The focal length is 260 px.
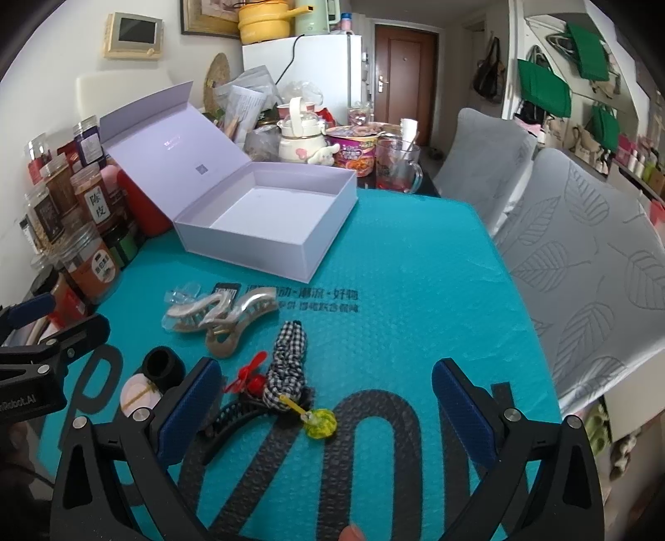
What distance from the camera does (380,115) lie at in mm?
3149

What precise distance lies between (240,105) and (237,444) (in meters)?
0.715

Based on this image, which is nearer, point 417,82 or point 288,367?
point 288,367

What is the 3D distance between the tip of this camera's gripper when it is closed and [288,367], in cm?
9.4

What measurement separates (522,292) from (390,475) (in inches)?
16.11

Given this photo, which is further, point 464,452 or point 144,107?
point 144,107

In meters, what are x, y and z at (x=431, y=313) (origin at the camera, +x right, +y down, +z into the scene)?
(0.119, 0.034, 0.273)

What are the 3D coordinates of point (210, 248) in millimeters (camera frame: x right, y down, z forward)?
(-167, -51, 341)

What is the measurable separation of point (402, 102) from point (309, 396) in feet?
13.209

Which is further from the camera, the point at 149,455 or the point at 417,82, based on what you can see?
the point at 417,82

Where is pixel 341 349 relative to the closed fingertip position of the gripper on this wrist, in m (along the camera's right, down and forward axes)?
(0.014, 0.028, 0.119)

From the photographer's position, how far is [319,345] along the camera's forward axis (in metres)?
0.252

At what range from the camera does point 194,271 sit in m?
0.337

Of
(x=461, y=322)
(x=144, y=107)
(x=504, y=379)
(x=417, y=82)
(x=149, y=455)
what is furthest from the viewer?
(x=417, y=82)

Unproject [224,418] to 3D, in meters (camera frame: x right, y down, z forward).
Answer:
(-0.086, 0.113, 0.183)

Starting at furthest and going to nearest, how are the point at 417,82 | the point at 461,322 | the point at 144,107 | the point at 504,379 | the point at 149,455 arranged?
the point at 417,82 > the point at 144,107 > the point at 461,322 > the point at 504,379 > the point at 149,455

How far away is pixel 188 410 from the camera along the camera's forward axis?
0.075 meters

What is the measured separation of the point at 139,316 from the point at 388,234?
0.380m

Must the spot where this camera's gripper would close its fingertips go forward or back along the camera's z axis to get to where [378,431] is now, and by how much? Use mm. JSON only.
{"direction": "forward", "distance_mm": 59}

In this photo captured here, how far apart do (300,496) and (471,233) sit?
417 mm

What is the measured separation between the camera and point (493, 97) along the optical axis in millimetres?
1274

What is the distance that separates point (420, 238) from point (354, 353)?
217 millimetres

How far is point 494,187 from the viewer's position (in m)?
0.575

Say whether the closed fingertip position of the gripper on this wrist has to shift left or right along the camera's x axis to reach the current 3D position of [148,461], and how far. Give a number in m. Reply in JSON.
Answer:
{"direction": "left", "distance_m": 0.048}

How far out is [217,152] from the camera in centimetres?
41.3

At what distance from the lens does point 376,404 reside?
207mm

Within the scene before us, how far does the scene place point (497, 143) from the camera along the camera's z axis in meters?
0.574
